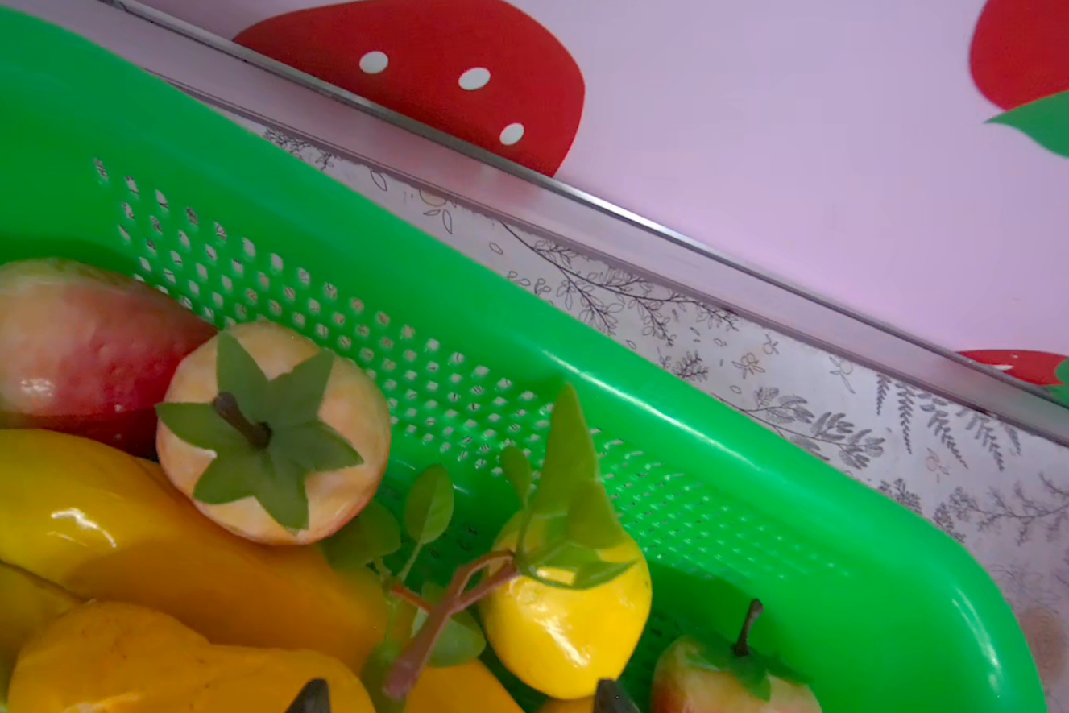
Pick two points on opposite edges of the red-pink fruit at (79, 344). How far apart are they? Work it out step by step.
Real span ≈ 4.1 cm
Opposite edges: (66, 431), (92, 267)
Span in the image = √((92 − 66)² + (431 − 267)²) = 166 px
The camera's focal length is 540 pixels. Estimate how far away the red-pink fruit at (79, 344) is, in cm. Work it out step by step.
Depth = focal length × real span ÷ span in the image = 540 × 4.1 ÷ 166 = 13.3 cm
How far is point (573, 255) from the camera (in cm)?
25.5
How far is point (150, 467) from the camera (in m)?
0.145
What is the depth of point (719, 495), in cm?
15.9
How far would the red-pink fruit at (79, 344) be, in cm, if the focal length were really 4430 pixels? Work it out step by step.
Depth = focal length × real span ÷ span in the image = 4430 × 4.1 ÷ 166 = 109.4 cm
